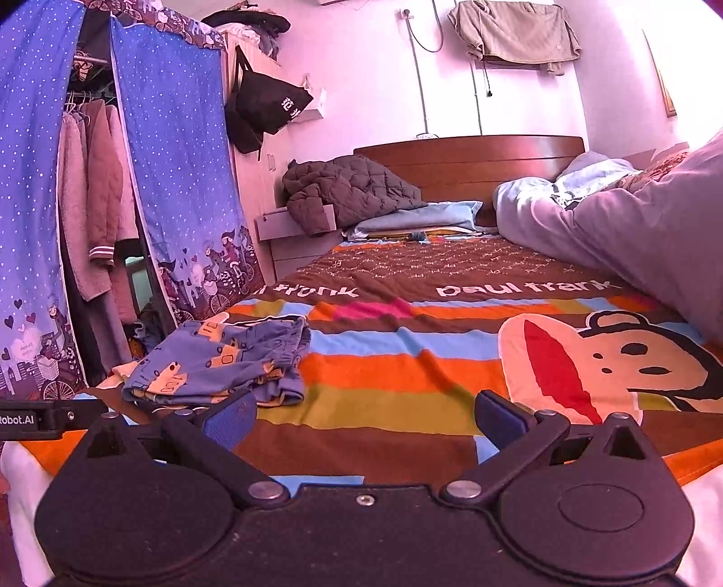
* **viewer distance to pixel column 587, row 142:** 64.2 inches
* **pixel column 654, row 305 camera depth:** 17.5 inches
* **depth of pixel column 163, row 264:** 37.5 inches
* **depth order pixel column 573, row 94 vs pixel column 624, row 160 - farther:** pixel column 573, row 94
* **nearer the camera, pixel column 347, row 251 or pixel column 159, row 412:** pixel column 159, row 412
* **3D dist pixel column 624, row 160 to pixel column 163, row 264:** 79.3 inches
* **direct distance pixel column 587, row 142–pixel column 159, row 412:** 95.9 inches
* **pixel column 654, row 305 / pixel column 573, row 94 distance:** 77.5 inches
